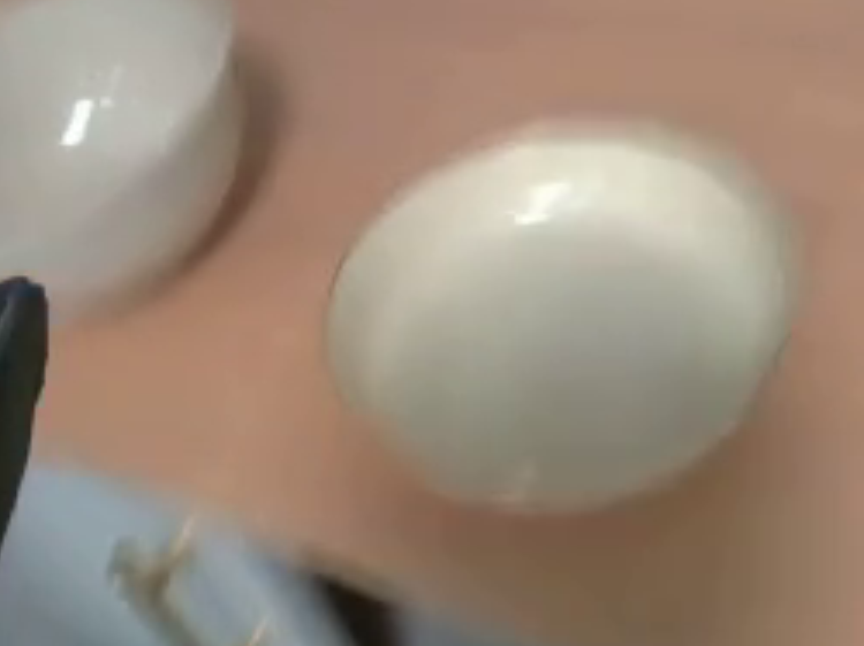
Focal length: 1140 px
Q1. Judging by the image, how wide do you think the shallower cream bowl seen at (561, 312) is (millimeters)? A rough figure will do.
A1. 133

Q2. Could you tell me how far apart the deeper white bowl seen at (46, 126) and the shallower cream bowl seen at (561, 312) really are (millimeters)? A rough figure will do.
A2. 235

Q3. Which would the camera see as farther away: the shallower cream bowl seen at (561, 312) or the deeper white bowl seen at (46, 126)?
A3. deeper white bowl

